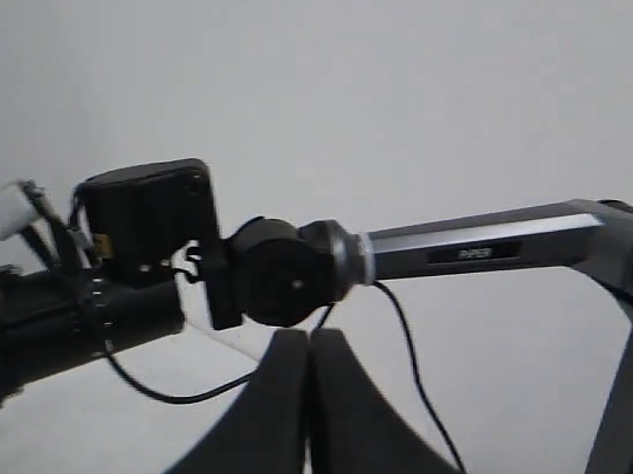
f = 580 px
Q1. I want to know how far the spot at (269,28) is from the camera. Use millimeters. Just the number.
A1. 711

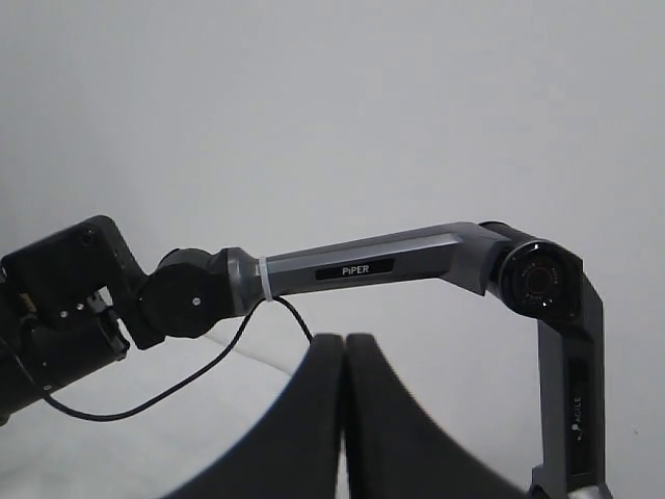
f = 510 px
Q2. I want to know how far the spot at (25,28) is from the camera. Use millimeters. Just the number.
A2. 866

